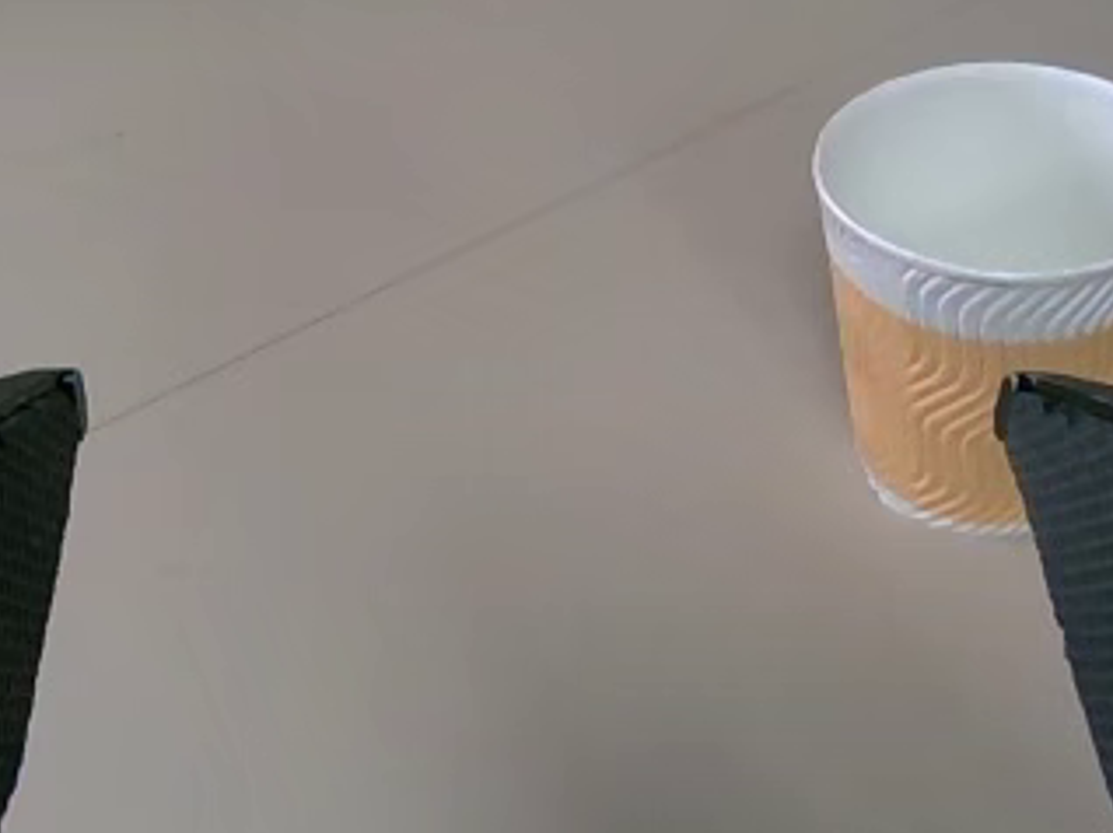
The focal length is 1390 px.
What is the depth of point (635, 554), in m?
0.31
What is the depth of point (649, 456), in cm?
32.9
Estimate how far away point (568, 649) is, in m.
0.29
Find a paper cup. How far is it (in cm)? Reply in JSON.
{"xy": [1002, 201], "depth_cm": 28.8}
